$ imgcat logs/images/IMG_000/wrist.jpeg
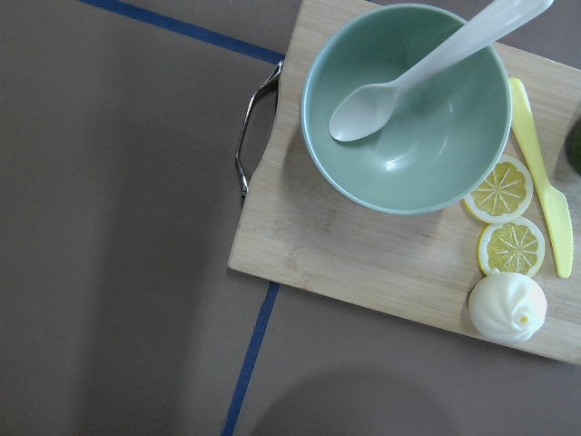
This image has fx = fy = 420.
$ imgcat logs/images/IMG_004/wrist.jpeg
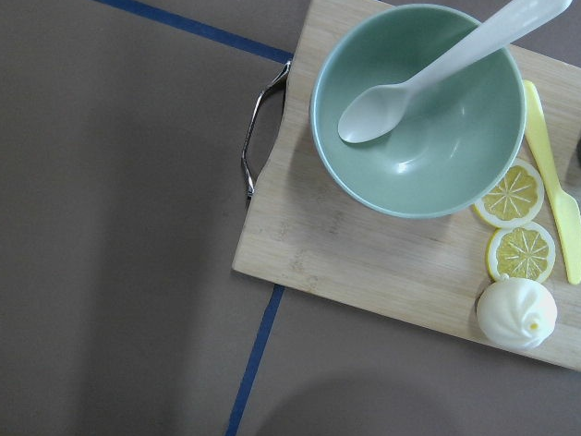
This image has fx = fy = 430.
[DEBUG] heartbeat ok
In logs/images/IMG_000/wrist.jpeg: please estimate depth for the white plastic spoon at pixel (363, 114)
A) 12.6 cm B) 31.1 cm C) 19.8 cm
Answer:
B) 31.1 cm
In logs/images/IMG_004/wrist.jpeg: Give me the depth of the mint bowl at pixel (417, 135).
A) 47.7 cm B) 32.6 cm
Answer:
B) 32.6 cm
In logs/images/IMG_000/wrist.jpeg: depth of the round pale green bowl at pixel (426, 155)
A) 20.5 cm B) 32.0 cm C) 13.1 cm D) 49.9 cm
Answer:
B) 32.0 cm
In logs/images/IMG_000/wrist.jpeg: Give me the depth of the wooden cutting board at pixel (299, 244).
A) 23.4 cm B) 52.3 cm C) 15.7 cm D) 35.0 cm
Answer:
D) 35.0 cm
